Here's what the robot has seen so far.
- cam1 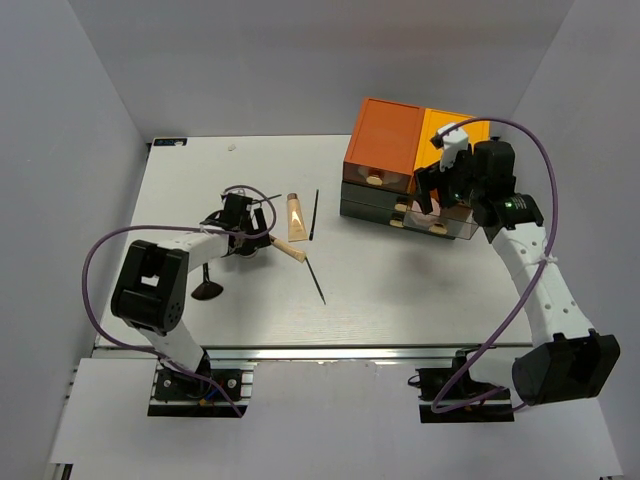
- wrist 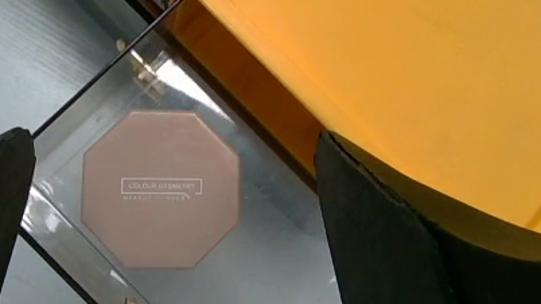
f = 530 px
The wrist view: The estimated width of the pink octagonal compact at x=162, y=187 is 6 cm.
